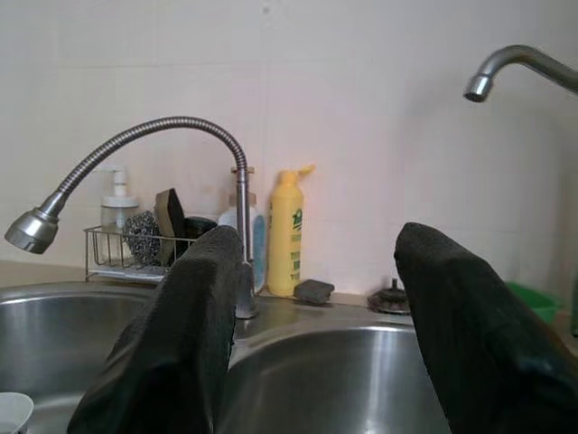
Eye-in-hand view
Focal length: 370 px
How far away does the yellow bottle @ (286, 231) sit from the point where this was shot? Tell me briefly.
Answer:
That's 54.3 centimeters.
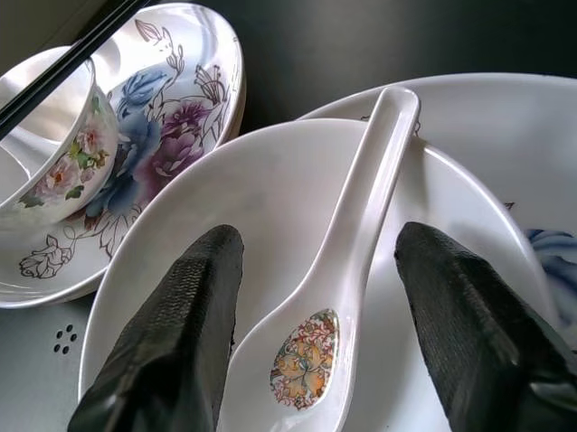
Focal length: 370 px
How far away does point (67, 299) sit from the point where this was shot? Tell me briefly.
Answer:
That's 17.2 centimeters.
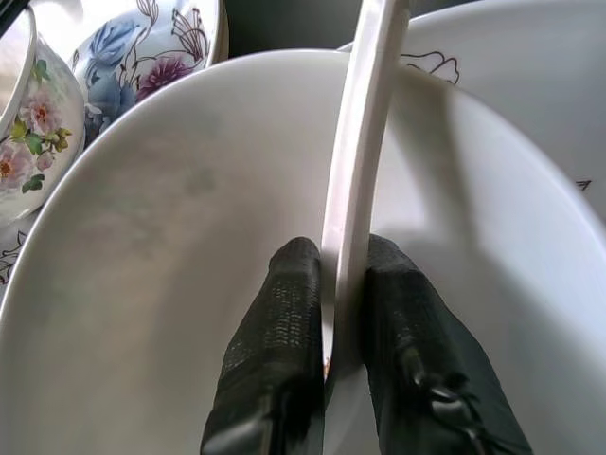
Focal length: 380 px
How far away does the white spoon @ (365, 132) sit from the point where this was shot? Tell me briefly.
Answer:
That's 7.7 centimeters.
